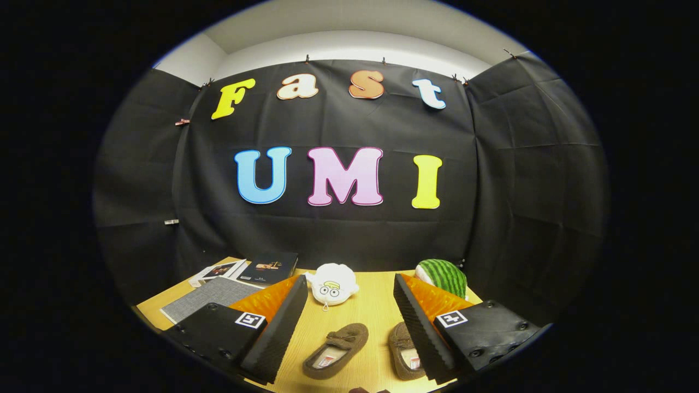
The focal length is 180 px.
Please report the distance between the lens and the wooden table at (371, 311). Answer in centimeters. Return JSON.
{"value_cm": 45.9}
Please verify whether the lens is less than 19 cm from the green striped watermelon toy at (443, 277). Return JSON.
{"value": false}
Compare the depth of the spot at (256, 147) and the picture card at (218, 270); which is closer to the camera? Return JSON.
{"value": "picture card at (218, 270)"}
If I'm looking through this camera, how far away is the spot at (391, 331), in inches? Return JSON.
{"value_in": 14.1}
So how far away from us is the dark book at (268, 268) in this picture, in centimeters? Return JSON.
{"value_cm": 53.4}
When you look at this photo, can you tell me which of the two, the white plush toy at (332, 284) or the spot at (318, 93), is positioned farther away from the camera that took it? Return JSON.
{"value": "spot at (318, 93)"}
